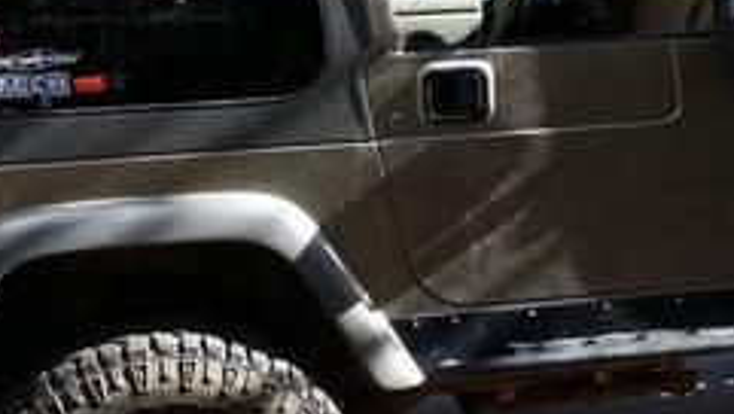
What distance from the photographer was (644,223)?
3.77 metres

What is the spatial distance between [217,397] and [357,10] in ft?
3.01

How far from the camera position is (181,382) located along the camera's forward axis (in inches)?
139

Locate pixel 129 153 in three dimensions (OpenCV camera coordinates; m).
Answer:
(-0.52, -0.12, 3.53)

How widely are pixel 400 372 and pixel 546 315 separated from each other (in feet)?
1.33

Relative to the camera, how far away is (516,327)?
149 inches

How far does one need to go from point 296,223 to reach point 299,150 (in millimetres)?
167

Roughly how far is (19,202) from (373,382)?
2.85 ft

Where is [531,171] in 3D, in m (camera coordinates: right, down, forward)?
(0.38, -0.08, 3.69)

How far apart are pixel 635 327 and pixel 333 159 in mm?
855

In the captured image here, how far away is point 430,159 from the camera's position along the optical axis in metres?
3.65

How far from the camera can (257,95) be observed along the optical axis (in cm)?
359

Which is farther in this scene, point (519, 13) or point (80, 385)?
point (519, 13)

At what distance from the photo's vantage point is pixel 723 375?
5.69m

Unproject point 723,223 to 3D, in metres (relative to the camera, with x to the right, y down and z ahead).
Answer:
(0.86, 0.04, 3.80)

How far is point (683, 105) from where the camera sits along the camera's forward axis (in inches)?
147

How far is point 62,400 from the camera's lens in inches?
139

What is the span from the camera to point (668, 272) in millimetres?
3811

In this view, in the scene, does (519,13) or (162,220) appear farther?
(519,13)

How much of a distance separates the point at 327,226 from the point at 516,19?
0.88 meters
